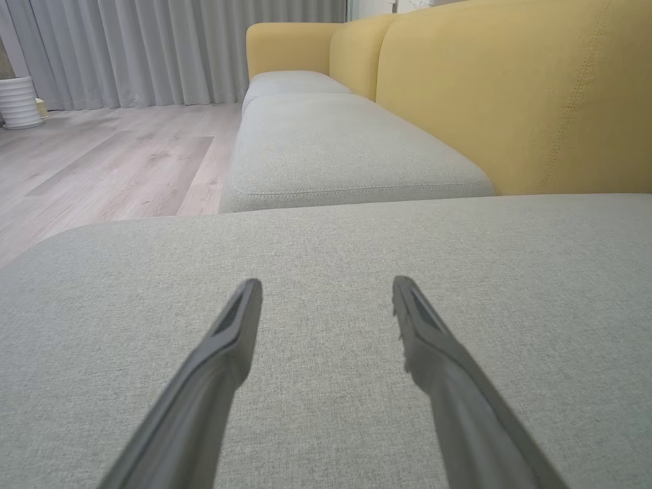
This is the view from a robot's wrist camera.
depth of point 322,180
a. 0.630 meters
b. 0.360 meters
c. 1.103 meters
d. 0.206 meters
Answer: a. 0.630 meters
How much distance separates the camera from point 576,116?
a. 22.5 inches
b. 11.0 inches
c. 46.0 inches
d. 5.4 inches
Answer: a. 22.5 inches
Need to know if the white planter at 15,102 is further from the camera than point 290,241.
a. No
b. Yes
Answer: b. Yes
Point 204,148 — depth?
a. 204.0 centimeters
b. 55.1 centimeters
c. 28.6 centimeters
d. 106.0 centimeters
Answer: a. 204.0 centimeters
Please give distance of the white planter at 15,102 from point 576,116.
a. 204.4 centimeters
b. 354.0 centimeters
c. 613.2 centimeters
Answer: b. 354.0 centimeters
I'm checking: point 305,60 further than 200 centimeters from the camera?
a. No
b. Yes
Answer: b. Yes
